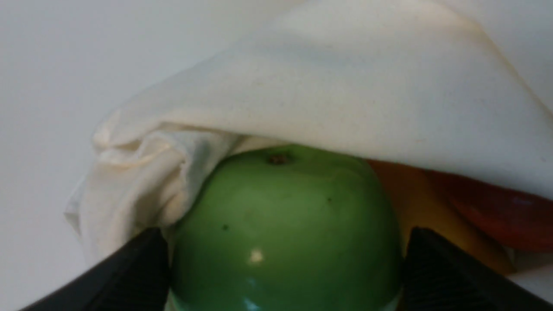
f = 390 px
Prompt: Tell me how far into the scene the green apple at pixel (285, 233) sits, measured from the camera. (Unit: cm)
Response: Somewhere near 10.2 cm.

Prompt: Could you tell me how far apart the point at (28, 268) and the point at (383, 249) really are? (Unit: cm)
Response: My estimate is 26.4 cm.

Prompt: How far away from the viewer does the point at (257, 279) sit? (Unit: cm)
Response: Maybe 10.0 cm.

Prompt: Depth to the point at (259, 192), please. (Unit: cm)
Response: Looks like 10.8 cm.

Prompt: How far away does the point at (25, 71) sit from the point where this was shot? (Unit: cm)
Response: Its depth is about 30.0 cm.

Prompt: How far is the point at (28, 268) from where the picture was taken? (Unit: cm)
Response: Estimated at 27.1 cm.

